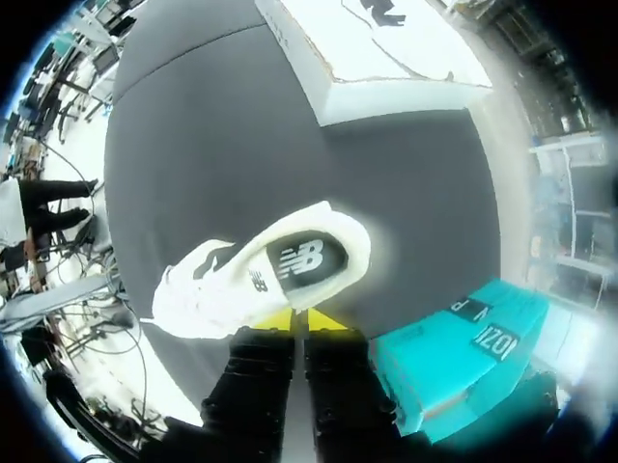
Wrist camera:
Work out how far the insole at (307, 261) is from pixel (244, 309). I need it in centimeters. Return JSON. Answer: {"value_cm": 8}
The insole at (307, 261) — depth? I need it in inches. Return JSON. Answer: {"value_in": 8}
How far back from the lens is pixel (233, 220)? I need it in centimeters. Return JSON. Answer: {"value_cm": 25}
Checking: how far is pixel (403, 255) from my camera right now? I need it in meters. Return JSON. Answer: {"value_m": 0.25}
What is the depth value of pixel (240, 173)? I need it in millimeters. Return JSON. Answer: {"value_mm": 242}
